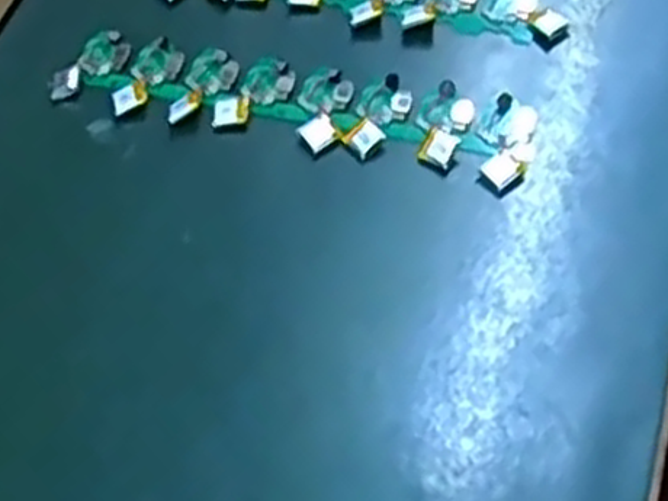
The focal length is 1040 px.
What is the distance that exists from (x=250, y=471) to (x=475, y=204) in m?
0.148

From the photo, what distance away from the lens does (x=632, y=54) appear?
481mm

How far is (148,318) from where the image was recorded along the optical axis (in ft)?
1.422

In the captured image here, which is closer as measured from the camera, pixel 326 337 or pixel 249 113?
pixel 326 337

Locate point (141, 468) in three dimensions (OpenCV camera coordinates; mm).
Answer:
(-73, 82, 399)

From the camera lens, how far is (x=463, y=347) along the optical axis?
415mm

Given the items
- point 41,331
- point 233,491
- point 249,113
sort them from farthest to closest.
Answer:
point 249,113, point 41,331, point 233,491

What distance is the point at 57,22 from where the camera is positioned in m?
0.521

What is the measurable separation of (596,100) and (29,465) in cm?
28.6

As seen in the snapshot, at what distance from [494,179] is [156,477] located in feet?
0.616

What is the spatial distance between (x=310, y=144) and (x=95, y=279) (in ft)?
0.365

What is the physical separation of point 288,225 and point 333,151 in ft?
0.142

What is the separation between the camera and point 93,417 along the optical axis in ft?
1.349

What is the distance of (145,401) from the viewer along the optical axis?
41.3 centimetres

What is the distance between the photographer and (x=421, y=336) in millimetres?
420

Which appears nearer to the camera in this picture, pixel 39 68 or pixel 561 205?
pixel 561 205

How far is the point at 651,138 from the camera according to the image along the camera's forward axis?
45.6cm

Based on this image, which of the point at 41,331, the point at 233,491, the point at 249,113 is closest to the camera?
the point at 233,491

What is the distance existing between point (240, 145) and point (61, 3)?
5.28 inches

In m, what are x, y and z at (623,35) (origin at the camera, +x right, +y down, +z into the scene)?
(0.137, -0.102, 0.488)

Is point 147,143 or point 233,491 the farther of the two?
point 147,143

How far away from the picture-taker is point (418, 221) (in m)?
0.447

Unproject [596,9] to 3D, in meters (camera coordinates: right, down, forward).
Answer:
(0.127, -0.117, 0.498)
